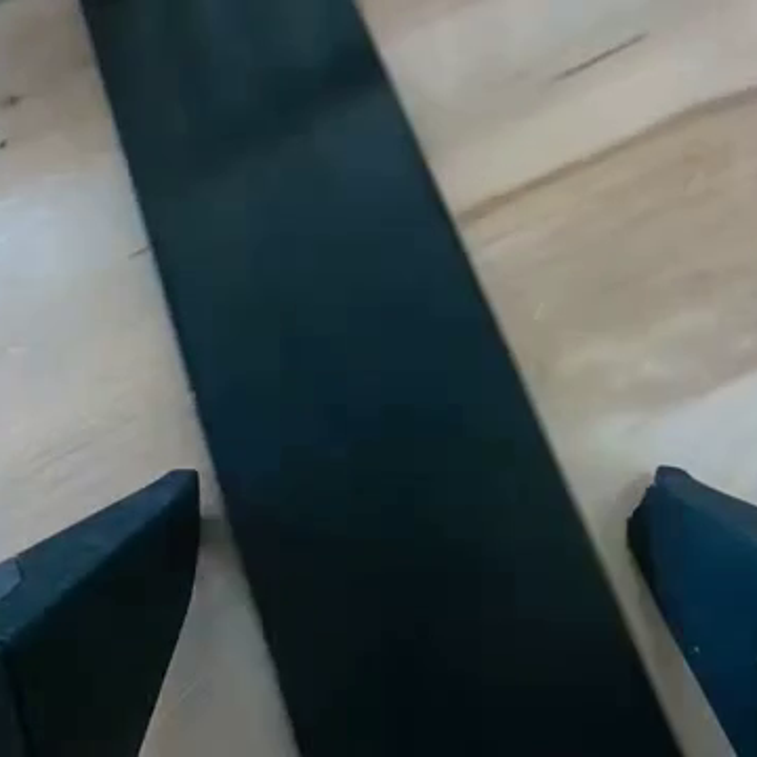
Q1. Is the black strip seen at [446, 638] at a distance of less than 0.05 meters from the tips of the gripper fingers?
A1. Yes

